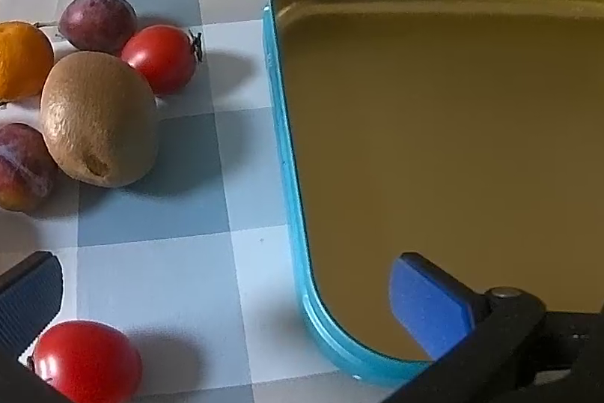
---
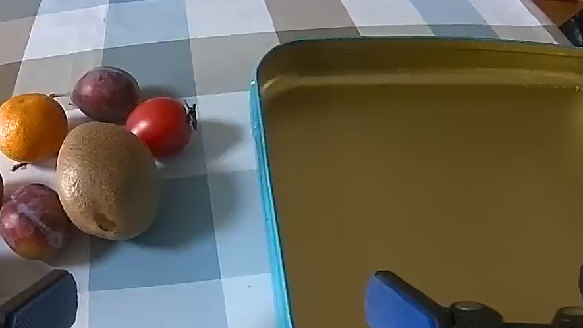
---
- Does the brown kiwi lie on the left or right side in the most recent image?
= left
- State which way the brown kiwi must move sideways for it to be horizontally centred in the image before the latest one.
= right
